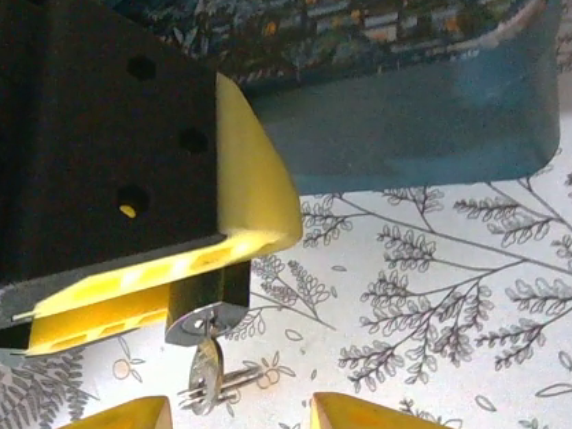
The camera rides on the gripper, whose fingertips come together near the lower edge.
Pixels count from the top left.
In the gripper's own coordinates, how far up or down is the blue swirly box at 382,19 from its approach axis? Up: 0.063 meters
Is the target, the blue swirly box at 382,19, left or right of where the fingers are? Right
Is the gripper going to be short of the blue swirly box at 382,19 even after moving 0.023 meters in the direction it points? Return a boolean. True
